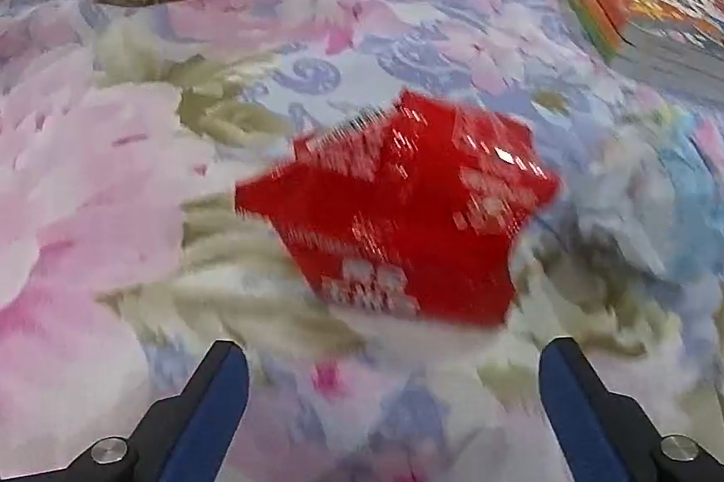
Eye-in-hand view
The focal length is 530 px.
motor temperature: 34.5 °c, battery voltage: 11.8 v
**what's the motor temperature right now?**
34.5 °c

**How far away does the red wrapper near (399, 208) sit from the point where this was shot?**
0.127 meters.

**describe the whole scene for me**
a crumpled, shiny red wrapper with pale printing sits on a cloth covered in pink, green and blue floral patterns. two dark gripper fingers with blue inner sides reach in from the bottom corners. a crumpled white and light blue item is off to the right, and part of a colorful object shows in the top right corner.

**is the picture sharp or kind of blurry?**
it's kind of blurry, with the printing smeared as if something was moving.

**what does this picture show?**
a robot gripper facing a crumpled red wrapper on a floral cloth, with a few other items partly visible on the right.

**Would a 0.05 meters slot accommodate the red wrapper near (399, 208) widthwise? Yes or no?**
No.

